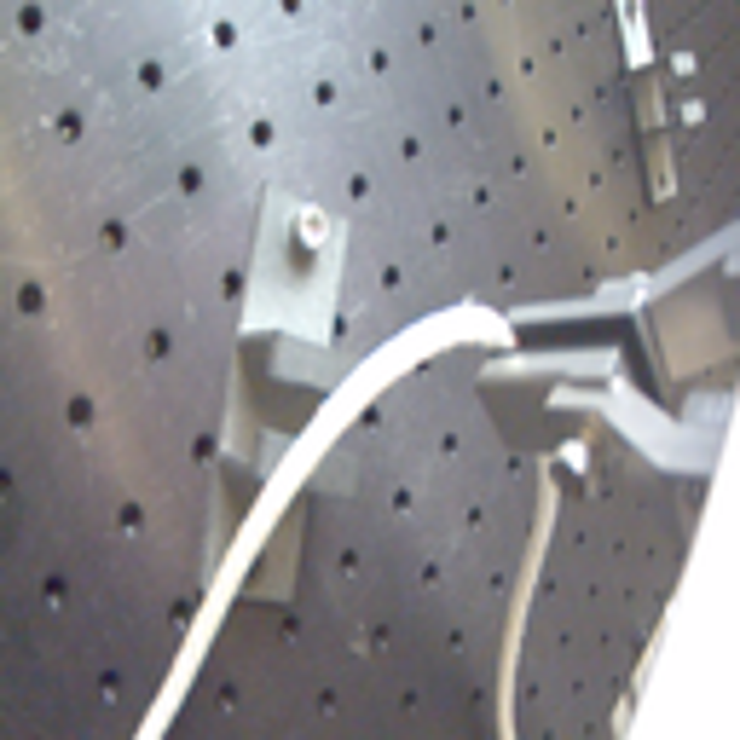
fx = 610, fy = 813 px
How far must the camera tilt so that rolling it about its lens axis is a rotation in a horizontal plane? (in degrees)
35
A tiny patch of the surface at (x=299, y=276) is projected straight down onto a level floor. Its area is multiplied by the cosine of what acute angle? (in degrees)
0
